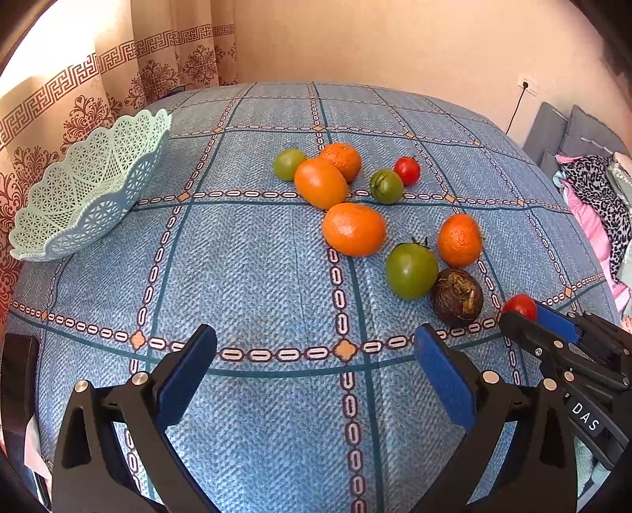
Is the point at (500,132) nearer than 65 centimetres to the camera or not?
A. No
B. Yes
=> B. Yes
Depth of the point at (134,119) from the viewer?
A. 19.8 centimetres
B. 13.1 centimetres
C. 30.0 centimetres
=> A. 19.8 centimetres
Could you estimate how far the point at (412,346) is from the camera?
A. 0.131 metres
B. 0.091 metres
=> A. 0.131 metres
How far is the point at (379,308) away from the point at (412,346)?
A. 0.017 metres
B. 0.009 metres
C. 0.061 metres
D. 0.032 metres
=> D. 0.032 metres
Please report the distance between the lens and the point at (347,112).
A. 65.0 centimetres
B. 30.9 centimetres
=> B. 30.9 centimetres
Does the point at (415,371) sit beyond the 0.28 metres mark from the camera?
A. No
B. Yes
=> A. No
